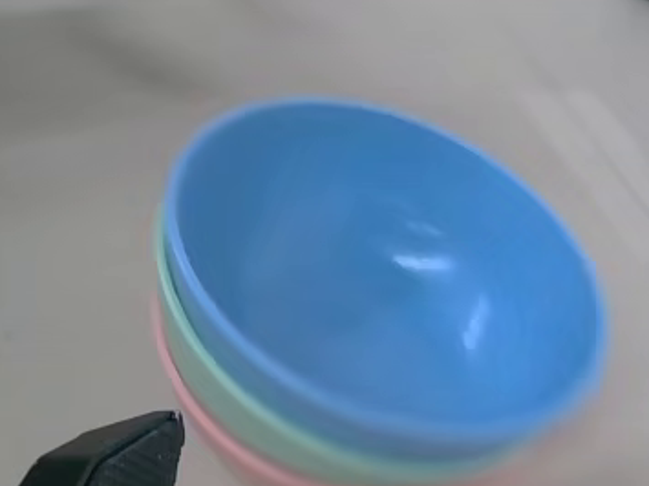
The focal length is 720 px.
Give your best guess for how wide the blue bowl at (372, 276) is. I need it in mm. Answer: Approx. 135 millimeters
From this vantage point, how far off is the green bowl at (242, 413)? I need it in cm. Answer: Approx. 19.1 centimeters
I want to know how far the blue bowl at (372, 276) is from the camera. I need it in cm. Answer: Approx. 27.8 centimeters
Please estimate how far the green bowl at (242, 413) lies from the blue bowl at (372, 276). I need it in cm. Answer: Approx. 10.4 centimeters
